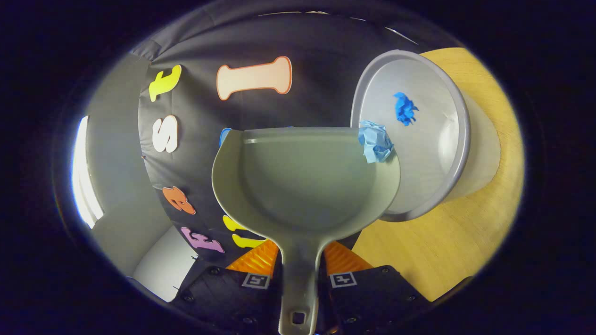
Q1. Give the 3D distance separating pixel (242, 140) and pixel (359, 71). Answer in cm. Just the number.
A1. 59.1

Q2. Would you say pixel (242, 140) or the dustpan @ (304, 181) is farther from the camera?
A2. pixel (242, 140)

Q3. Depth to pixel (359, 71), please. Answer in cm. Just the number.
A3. 46.8

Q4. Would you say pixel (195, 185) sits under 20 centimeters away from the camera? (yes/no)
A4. No

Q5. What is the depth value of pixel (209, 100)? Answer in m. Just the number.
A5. 0.492

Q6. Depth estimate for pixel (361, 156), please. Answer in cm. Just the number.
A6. 16.9

